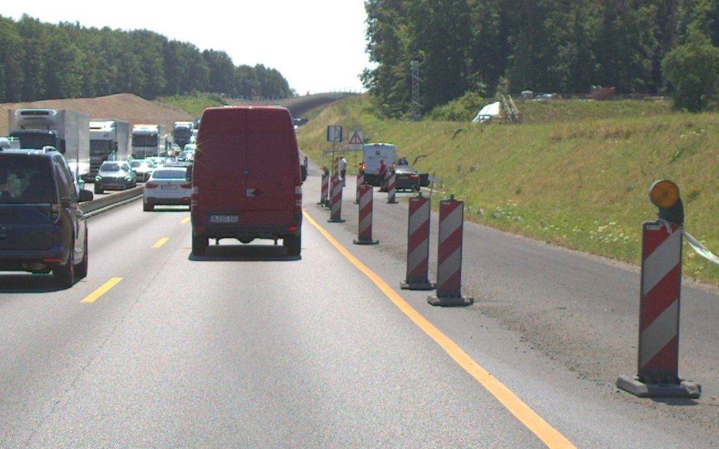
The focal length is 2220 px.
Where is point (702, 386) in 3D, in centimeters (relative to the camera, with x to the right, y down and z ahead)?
(239, 112, 1559)

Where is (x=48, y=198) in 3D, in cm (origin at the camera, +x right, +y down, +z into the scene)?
(-389, -33, 2753)

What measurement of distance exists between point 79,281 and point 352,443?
15.5 meters

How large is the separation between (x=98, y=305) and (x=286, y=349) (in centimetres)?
617

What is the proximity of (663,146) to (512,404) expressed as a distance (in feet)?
183

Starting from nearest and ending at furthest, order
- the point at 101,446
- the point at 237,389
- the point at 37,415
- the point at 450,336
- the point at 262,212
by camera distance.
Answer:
1. the point at 101,446
2. the point at 37,415
3. the point at 237,389
4. the point at 450,336
5. the point at 262,212

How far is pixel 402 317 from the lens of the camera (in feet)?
77.1

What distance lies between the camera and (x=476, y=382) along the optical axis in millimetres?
16429

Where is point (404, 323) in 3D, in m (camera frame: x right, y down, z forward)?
(0.45, 1.00, 22.44)

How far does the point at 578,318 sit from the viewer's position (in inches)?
935

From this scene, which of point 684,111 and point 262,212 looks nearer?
point 262,212

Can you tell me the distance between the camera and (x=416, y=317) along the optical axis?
924 inches

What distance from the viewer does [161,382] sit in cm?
1614

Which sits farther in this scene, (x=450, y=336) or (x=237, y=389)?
(x=450, y=336)

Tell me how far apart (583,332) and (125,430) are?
30.3ft

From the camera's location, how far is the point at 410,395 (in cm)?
1535

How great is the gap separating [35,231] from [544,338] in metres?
8.73

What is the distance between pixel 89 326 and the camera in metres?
21.8

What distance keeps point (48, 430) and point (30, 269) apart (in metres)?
14.5

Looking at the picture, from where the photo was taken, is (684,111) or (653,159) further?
(684,111)

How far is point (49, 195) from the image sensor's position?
2762 cm

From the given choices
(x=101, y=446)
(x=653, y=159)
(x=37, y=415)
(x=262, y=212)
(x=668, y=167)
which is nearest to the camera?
(x=101, y=446)

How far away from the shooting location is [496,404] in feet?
48.8
